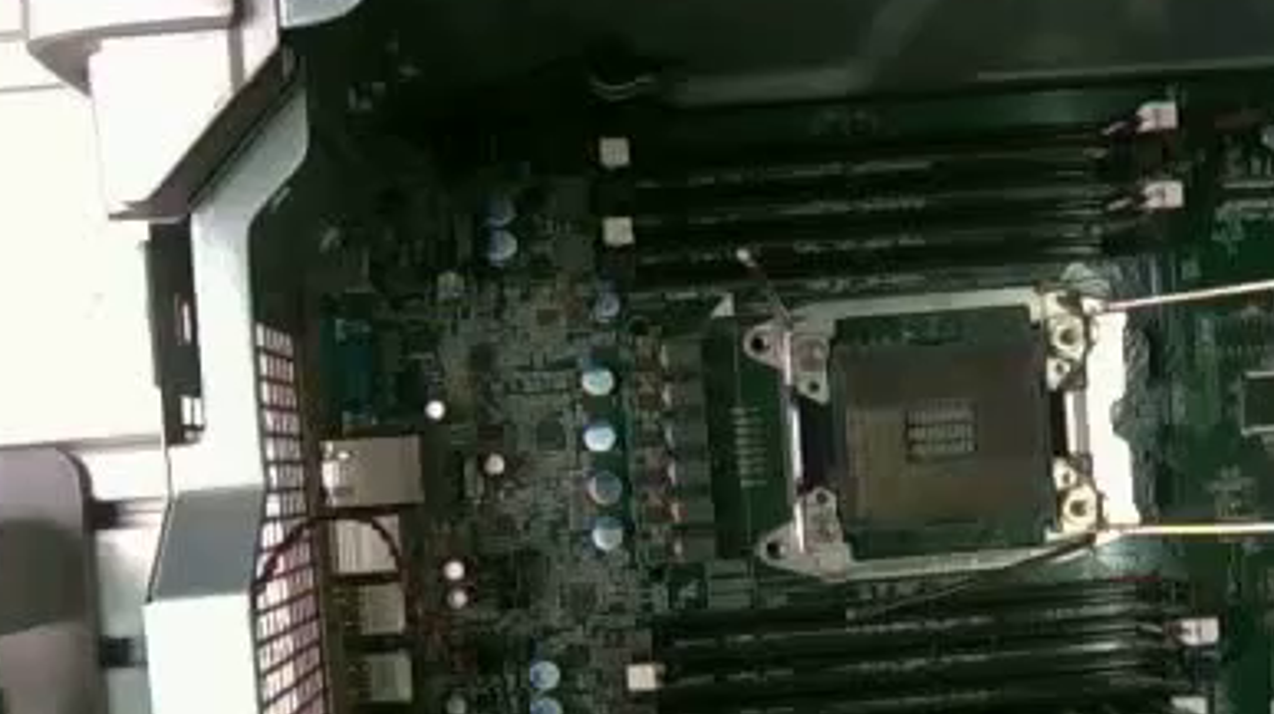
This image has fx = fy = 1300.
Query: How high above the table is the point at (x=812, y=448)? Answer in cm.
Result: 1.8
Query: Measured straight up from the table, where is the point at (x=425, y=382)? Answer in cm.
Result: 1.9
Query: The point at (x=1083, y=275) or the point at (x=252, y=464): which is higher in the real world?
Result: point at (x=252, y=464)
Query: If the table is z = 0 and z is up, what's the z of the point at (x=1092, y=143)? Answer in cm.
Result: 1.8
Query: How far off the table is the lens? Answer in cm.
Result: 36.7
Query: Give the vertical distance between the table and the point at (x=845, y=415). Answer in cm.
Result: 1.8
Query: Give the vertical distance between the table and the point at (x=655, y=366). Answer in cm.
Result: 1.7
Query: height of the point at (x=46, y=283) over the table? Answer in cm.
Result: 0.0
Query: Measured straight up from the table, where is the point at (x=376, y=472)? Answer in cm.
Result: 4.7
